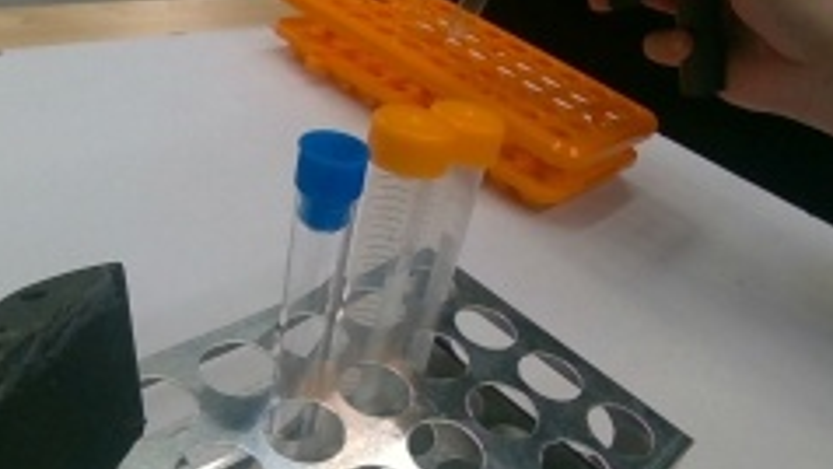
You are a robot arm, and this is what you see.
distance the orange rack located at (376, 36) to the orange cap located at (411, 138) (centimetres): 31.2
the orange rack located at (376, 36) z-depth (centimetres): 46.8
the blue cap located at (330, 148) major axis length (centimetres): 2.2
the orange cap located at (411, 138) measured width (centimetres): 2.0
depth reading for the orange cap located at (411, 138) (centimetres): 17.9
the blue cap located at (330, 148) est. width (centimetres): 1.5
